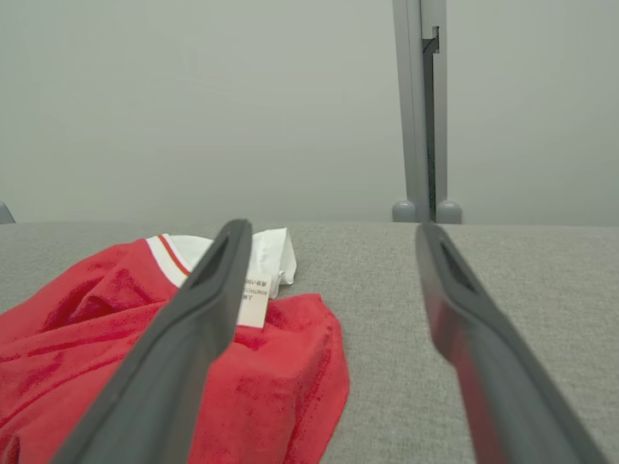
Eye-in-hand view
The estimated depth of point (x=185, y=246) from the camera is 30.5 cm.
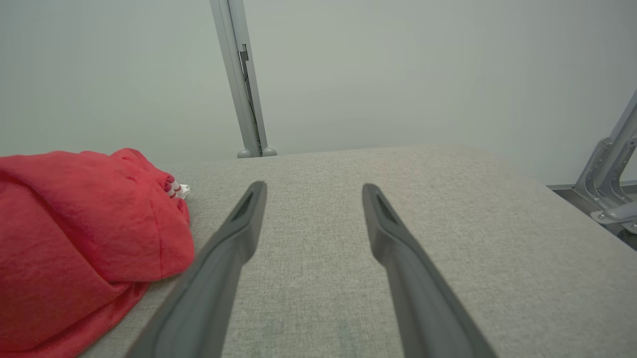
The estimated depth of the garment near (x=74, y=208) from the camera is 13.1 cm.
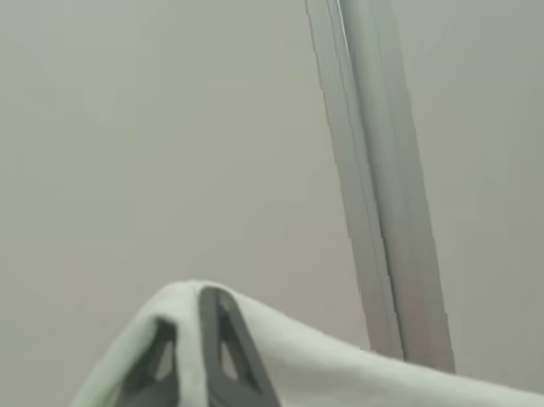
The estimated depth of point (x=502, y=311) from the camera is 46.1 cm.
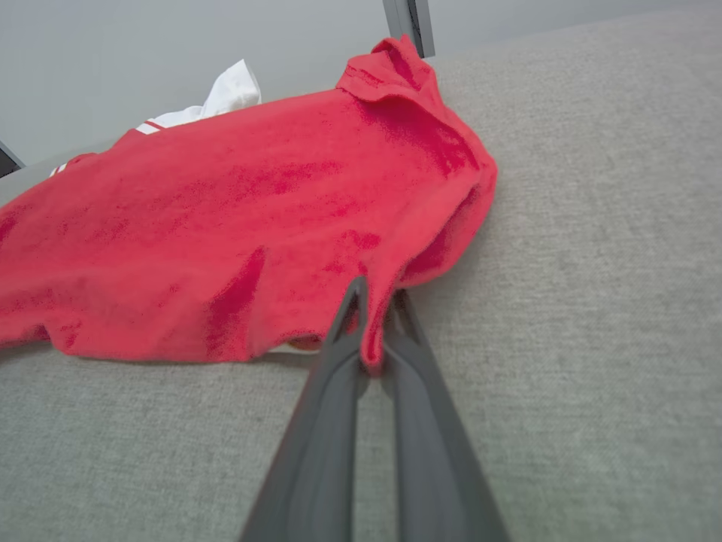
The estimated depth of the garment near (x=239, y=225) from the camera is 18.7 cm.
